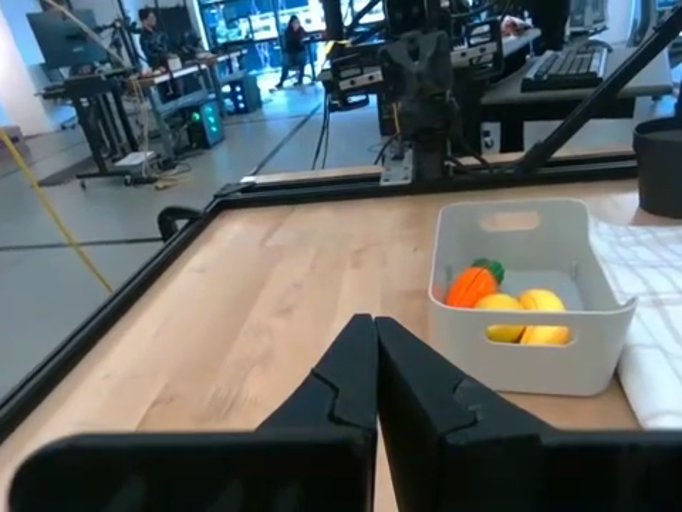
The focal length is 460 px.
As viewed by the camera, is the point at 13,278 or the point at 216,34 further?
the point at 216,34

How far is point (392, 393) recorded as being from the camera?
8.2 cm

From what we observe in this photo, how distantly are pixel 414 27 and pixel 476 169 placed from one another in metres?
0.29

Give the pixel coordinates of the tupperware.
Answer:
(530,302)

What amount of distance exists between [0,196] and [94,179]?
0.92 meters

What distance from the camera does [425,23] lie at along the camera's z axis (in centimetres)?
50.0

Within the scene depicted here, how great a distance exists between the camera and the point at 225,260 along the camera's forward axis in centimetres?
62.1

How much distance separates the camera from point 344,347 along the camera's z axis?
0.284 feet

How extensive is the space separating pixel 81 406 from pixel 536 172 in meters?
0.65

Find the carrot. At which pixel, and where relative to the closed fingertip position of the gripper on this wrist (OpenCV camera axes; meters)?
(473, 286), offset (0.110, 0.007, 0.305)

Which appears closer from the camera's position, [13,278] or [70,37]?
[13,278]

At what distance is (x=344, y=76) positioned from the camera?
1.708ft

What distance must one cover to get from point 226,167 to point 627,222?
3656mm

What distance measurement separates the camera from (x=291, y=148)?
3.97 metres

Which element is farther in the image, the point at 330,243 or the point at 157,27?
the point at 157,27

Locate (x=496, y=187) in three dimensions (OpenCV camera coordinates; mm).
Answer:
(237, -105, 704)

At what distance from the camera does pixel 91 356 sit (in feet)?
1.53

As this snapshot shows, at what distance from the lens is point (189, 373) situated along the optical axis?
420 mm

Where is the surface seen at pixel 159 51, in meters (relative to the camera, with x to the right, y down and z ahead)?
(-1.597, -1.795, 4.029)
